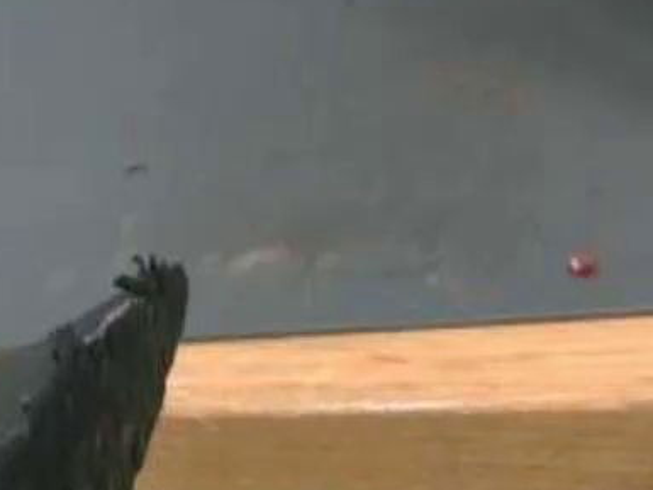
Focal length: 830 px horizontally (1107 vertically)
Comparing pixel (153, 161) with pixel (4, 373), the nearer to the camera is pixel (4, 373).
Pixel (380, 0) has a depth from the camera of 427 millimeters.
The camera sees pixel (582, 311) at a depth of 218 millimeters.
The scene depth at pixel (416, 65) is 355 millimeters.
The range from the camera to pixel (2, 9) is 514 millimeters.
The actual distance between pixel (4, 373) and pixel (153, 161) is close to 235 millimeters.
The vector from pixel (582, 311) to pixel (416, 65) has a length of 157 millimeters.
